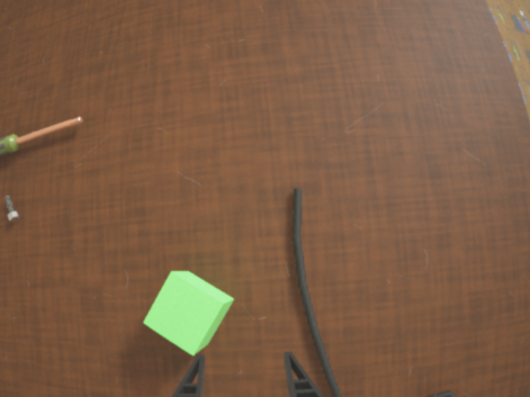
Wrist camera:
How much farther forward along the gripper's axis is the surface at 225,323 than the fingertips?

4.0 inches

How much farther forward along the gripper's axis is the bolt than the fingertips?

6.5 inches

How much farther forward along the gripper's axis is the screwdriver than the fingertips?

7.6 inches

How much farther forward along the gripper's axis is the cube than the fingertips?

3.0 inches

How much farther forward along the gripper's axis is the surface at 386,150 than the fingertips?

5.7 inches

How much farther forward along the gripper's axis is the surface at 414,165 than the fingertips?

5.4 inches

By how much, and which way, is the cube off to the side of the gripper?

left: 1.3 inches

